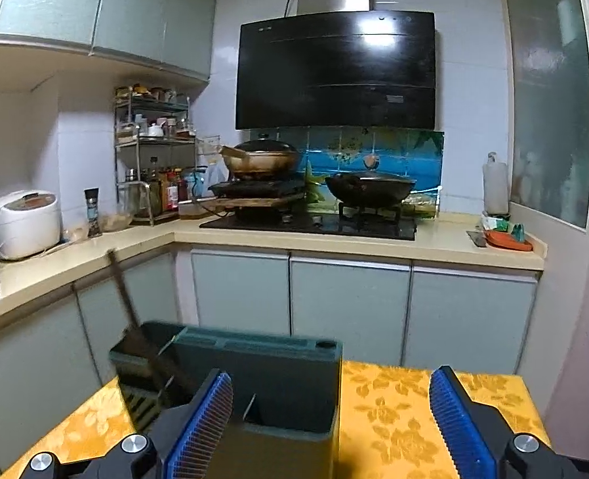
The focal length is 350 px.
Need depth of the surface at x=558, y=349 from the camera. It's roughly 621 mm from the lens.
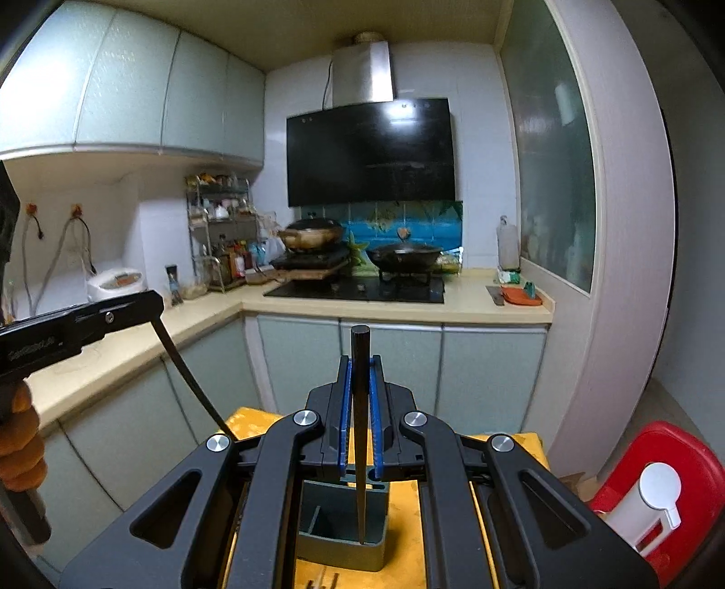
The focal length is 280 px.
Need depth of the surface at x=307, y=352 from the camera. It's roughly 1075 mm from the lens.
